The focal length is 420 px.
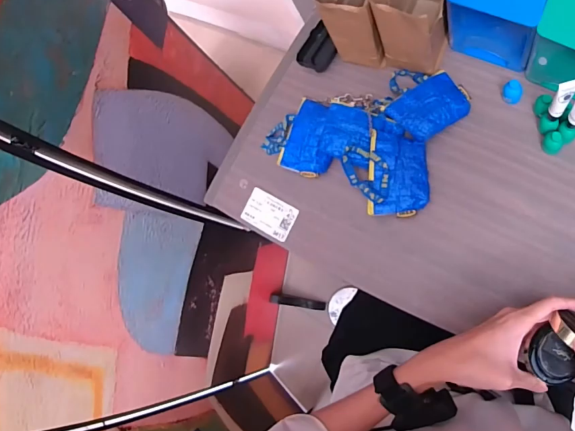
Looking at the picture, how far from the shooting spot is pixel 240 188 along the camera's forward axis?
62.1cm

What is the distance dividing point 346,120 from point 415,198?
0.458 ft

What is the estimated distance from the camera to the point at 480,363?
1.127 ft

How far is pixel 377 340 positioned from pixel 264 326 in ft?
1.866

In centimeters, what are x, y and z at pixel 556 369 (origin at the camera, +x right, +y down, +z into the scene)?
(26.4, 17.2, 34.4)

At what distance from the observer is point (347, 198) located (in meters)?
0.549

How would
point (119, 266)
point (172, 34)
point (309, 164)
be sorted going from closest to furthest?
point (309, 164), point (119, 266), point (172, 34)

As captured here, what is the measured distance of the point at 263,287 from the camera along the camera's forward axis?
116.4 centimetres

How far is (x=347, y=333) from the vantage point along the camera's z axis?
0.729m

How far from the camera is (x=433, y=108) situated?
49.1 centimetres

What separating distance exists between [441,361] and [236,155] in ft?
1.385

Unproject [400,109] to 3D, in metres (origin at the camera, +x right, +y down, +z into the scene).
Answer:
(0.145, -0.138, 0.513)

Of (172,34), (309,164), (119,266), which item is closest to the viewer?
(309,164)

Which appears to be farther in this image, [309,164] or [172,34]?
[172,34]

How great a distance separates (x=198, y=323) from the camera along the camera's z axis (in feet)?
2.910

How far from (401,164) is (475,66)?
185mm

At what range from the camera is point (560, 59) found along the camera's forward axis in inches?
17.61

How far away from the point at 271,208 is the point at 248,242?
0.446 m

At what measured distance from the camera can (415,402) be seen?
39.3cm

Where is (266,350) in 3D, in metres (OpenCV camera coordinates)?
(-0.082, 0.412, 1.235)

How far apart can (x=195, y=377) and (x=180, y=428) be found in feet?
0.497

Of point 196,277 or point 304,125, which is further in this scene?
point 196,277
